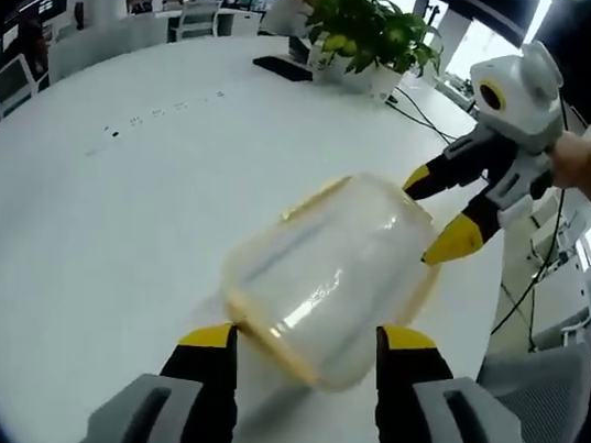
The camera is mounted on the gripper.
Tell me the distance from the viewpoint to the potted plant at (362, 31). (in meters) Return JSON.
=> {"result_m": 0.402}
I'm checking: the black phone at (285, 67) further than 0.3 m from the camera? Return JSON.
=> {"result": true}
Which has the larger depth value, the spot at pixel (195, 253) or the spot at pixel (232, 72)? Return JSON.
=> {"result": "spot at pixel (232, 72)"}
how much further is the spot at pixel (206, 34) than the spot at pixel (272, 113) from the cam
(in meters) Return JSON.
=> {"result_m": 1.679}
